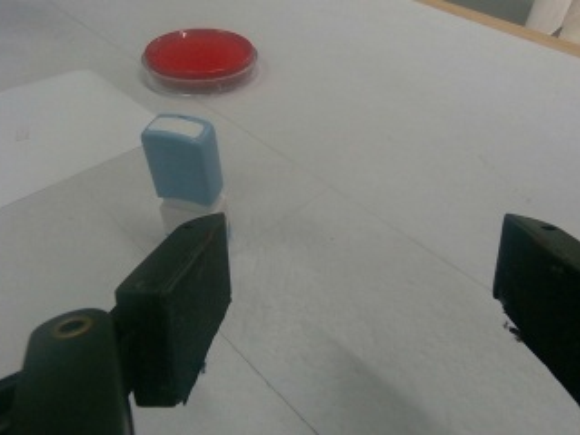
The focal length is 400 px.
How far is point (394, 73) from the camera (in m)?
0.309
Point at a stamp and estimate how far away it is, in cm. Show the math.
Pixel: (185, 164)
Edges: (152, 177), (219, 159)
Apparent size = √((219 - 152)² + (177 - 159)²) = 69 px
Actual size ≈ 2.5 cm
Distance from the camera = focal length × actual size / apparent size = 400 × 2.5 / 69 = 14.5 cm
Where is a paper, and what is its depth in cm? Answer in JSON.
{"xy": [24, 147], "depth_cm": 21.5}
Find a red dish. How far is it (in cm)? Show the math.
Pixel: (198, 55)
Edges: (144, 64), (256, 56)
Apparent size = √((256 - 144)² + (64 - 56)²) = 112 px
Actual size ≈ 7.6 cm
Distance from the camera = focal length × actual size / apparent size = 400 × 7.6 / 112 = 27.1 cm
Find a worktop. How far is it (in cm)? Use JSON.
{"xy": [452, 127], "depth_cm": 25.9}
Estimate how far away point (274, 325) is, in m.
0.153
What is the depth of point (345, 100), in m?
0.275
